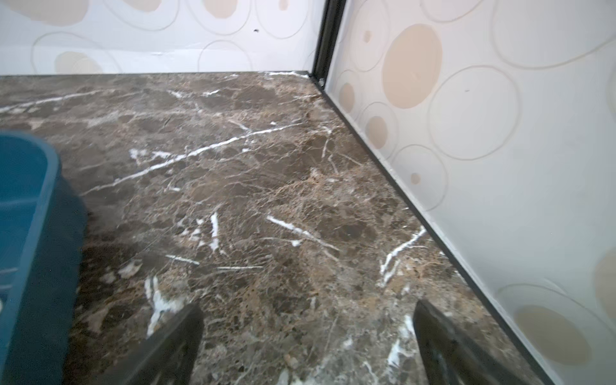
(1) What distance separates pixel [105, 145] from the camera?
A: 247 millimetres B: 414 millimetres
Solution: A
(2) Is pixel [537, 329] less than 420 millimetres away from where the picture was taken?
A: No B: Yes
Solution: B
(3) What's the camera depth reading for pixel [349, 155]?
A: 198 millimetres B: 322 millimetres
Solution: B
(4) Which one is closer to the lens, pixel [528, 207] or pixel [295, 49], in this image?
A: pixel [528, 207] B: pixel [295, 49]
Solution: A
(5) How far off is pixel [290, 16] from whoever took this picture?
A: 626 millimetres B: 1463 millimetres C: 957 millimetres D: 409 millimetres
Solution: D
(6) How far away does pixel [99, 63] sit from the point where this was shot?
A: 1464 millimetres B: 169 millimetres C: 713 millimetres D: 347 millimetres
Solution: D
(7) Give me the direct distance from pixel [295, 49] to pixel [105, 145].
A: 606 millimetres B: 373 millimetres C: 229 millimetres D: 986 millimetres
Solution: B
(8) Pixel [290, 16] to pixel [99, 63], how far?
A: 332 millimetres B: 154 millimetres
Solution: A
